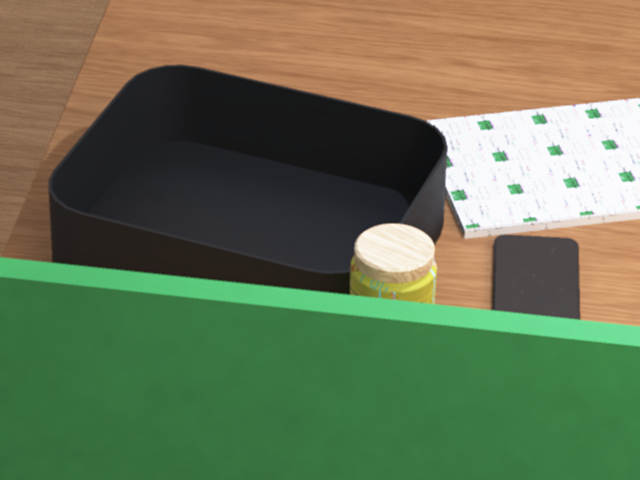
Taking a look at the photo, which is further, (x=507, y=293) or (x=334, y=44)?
(x=334, y=44)

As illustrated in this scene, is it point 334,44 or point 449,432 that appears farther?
point 334,44

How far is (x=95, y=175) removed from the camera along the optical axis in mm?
2308

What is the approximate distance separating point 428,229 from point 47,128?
1497mm

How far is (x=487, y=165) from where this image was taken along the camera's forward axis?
93.31 inches

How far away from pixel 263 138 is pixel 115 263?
0.243 m

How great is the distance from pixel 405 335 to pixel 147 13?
39.27 inches

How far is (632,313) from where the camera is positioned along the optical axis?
2.216m

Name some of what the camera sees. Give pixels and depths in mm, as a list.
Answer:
- phone (536,276): 2241 mm

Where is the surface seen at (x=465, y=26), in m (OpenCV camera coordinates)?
(0.141, -0.208, 2.577)

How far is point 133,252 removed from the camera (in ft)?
7.140

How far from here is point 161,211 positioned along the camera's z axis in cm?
231.6

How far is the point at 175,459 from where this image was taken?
1.745 metres

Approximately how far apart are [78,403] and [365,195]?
2.161 feet

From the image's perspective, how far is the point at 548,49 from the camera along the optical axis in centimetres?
254.6

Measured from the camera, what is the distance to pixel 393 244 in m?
2.057

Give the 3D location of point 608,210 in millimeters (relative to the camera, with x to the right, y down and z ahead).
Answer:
(252, -26, 2318)
